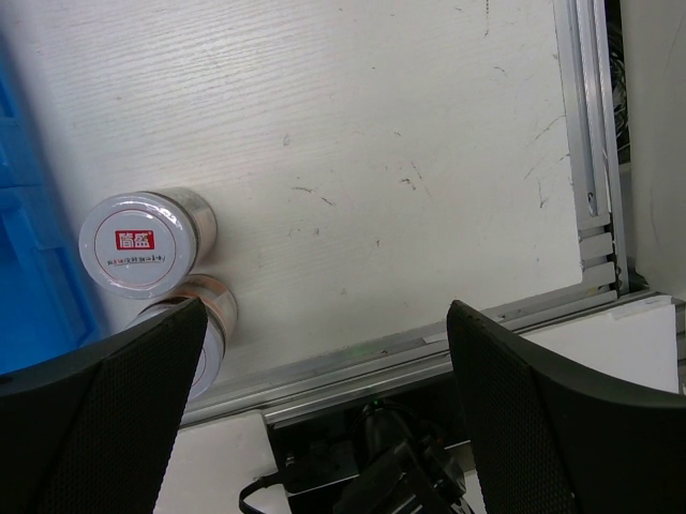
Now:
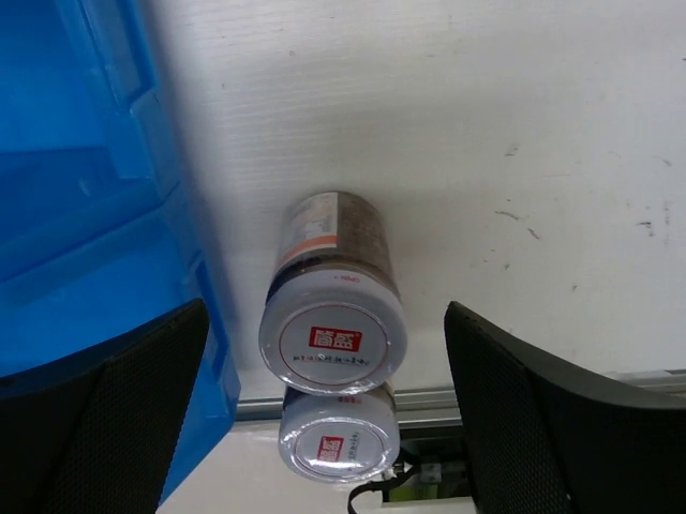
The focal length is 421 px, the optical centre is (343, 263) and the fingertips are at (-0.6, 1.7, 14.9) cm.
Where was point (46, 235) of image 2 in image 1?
out of view
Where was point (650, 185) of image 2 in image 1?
[394, 151]
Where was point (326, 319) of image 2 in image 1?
[124, 223]
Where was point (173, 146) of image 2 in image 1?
[33, 159]
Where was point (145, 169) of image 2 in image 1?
[2, 160]
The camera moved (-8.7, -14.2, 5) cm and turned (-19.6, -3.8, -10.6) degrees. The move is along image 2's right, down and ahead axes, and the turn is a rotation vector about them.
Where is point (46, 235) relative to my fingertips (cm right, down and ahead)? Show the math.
Same point in image 1: out of view, so can't triangulate
Depth: about 14.6 cm
Right of the camera = (x - centre x) * depth / focal length = (46 - 343) * 14.6 / 421 = -10.3 cm
Down from the camera = (y - centre y) * depth / focal length = (235 - 263) * 14.6 / 421 = -1.0 cm
From the fingertips = (right, down, depth) - fingertips = (-10.3, -1.0, 14.6) - (-0.6, 1.7, 14.9) = (-9.7, -2.7, -0.3) cm
Is that point where the fingertips would close? no
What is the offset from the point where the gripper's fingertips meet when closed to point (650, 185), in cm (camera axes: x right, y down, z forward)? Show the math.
Same point in image 1: (394, 151)
Lens distortion: small
Without the rotation = (394, 151) rotated by (19.6, 3.8, 10.6) degrees = (472, -11)
Disparity in y = -11 - 185 = -196 px
Pixels from centre = -11 - 263 = -274 px
Depth = (focal length * move down - pixels from centre * move ahead) / disparity = (421 * (-14.2) - (-274) * 5) / (-196) = (-5978.2 - (-1370)) / (-196) = -4608.2 / (-196) = 23.5 cm
Right of the camera: about 17.4 cm
Down from the camera: about -4.4 cm
From the fingertips = (right, down, depth) - fingertips = (17.4, -4.4, 23.5) - (-0.6, 1.7, 14.9) = (18.0, -6.1, 8.6) cm
Is that point where the fingertips would close? no
